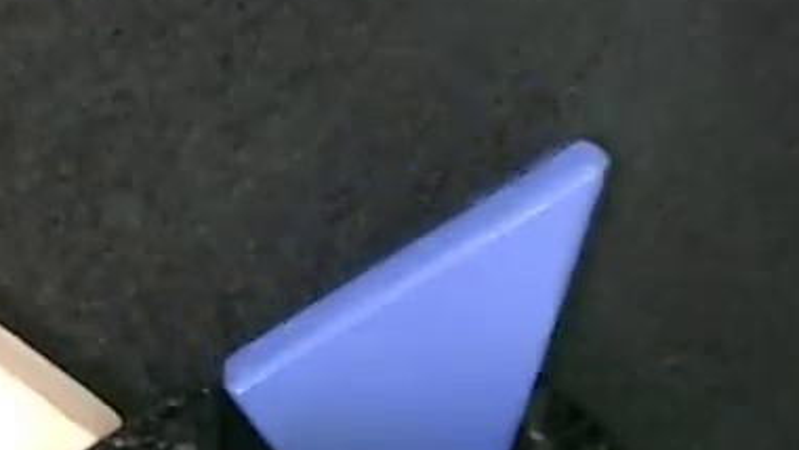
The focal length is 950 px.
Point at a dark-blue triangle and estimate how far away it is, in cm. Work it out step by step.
Location: (390, 394)
Edge pixels: (288, 321), (527, 402)
Size in pixels = sqrt((527 - 288)**2 + (402 - 321)**2) = 252 px
Physical size ~ 3.0 cm
Distance = focal length * physical size / size in pixels = 950 * 3.0 / 252 = 11.3 cm
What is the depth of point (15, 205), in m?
0.107
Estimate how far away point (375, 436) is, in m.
0.116
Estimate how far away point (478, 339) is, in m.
0.112
